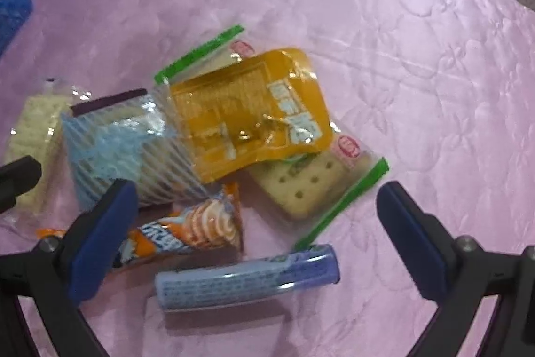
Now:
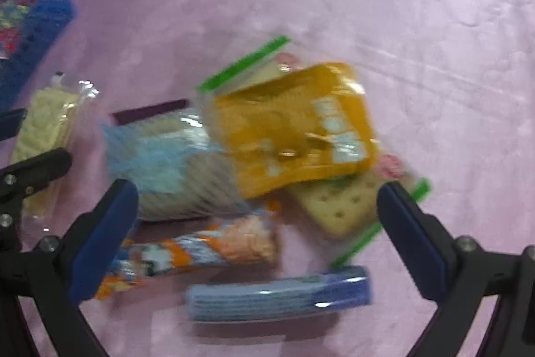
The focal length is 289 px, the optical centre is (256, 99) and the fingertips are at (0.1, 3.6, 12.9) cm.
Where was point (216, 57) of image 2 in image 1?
[172, 47]
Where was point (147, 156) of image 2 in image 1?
[106, 144]
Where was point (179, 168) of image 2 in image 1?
[137, 155]
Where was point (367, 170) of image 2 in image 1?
[325, 150]
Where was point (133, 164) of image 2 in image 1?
[93, 152]
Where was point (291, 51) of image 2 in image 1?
[245, 40]
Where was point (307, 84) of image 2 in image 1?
[261, 69]
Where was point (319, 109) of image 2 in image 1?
[274, 92]
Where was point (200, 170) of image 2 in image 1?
[158, 156]
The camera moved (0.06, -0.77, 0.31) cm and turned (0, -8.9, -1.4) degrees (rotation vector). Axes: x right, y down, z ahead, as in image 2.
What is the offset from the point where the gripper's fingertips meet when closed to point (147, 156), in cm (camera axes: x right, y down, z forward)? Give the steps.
In image 1: (106, 144)
Lens distortion: noticeable, but triangulation still works here
Without the rotation = (106, 144) rotated by (0, 8.9, 1.4) degrees = (158, 138)
Parallax in y = 138 - 156 = -18 px
Pixels from centre = 138 - 99 = 39 px
Depth = (focal length * move down - pixels from centre * move ahead) / parallax = (289 * (-0.77) - 39 * 0.31) / (-18) = (-222.53 - 12.09) / (-18) = -234.62 / (-18) = 13.0 cm
Right of the camera: about -5.3 cm
Down from the camera: about 2.7 cm
Offset = (right, down, depth) - fingertips = (-5.3, 2.7, 13.0) - (0.1, 3.6, 12.9) = (-5.4, -0.9, 0.1) cm
Between the fingers? no
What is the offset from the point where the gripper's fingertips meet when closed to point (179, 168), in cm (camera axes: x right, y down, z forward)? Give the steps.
In image 1: (137, 155)
Lens distortion: small
Without the rotation = (137, 155) rotated by (0, 8.9, 1.4) degrees = (185, 150)
Parallax in y = 150 - 168 = -18 px
Pixels from centre = 150 - 99 = 51 px
Depth = (focal length * move down - pixels from centre * move ahead) / parallax = (289 * (-0.77) - 51 * 0.31) / (-18) = (-222.53 - 15.81) / (-18) = -238.34 / (-18) = 13.2 cm
Right of the camera: about -3.7 cm
Down from the camera: about 3.3 cm
Offset = (right, down, depth) - fingertips = (-3.7, 3.3, 13.2) - (0.1, 3.6, 12.9) = (-3.8, -0.3, 0.3) cm
Between the fingers? maybe
